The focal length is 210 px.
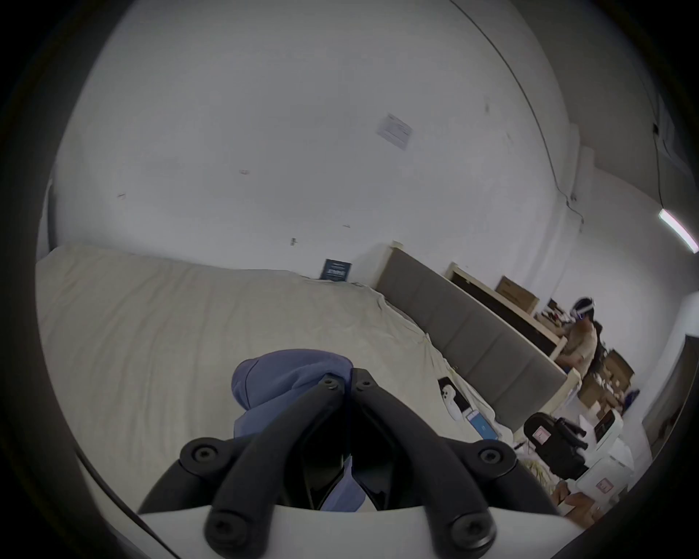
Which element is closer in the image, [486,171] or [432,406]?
[432,406]

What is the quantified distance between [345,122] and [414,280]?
898mm

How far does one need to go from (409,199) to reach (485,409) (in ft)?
3.96

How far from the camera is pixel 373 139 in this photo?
0.94 m

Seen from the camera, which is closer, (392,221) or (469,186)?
(392,221)

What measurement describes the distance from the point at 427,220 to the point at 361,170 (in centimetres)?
63.3

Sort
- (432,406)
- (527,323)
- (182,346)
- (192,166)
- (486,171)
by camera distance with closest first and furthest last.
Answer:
(182,346) → (432,406) → (192,166) → (527,323) → (486,171)

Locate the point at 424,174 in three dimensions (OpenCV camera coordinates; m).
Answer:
(0.481, -0.687, 1.174)

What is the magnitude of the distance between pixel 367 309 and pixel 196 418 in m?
0.85

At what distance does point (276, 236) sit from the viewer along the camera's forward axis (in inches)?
39.30

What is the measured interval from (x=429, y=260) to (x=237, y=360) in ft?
4.97

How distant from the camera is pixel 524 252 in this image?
2560mm

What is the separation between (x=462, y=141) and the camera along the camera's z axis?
1142mm

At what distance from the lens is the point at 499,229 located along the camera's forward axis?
6.128 feet

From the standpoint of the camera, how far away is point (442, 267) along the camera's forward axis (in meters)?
1.71

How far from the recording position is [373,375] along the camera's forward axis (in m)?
0.62

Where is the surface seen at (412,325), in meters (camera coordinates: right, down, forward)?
(0.300, 0.220, 0.946)

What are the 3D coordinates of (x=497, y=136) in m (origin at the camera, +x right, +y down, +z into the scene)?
(1.306, -1.277, 1.225)

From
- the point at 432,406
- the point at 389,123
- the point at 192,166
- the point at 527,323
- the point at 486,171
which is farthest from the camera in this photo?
the point at 486,171

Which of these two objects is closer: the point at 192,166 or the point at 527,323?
the point at 192,166

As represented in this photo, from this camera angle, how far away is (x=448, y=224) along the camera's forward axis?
148.8cm

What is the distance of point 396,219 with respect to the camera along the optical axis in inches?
49.66

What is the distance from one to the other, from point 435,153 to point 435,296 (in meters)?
0.95
